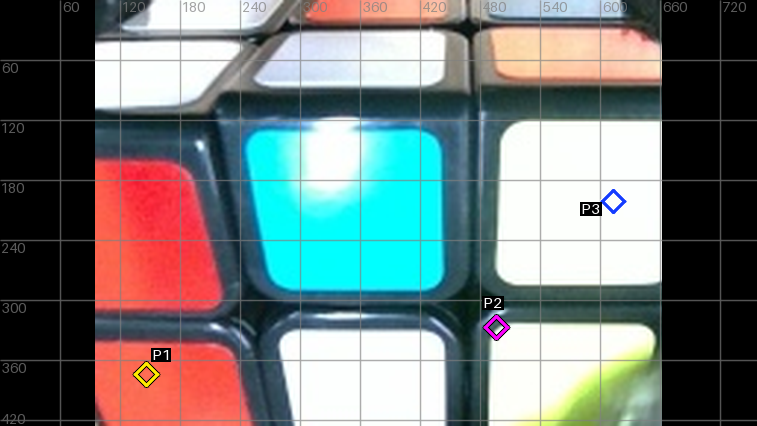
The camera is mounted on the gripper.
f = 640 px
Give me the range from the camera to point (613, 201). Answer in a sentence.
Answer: Point (613, 201) sits about 5.9 cm away.
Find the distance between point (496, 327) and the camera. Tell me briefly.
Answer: Depth: 6.8 cm.
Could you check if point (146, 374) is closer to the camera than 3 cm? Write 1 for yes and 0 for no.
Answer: 0
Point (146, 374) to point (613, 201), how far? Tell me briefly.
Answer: approx 5.3 cm
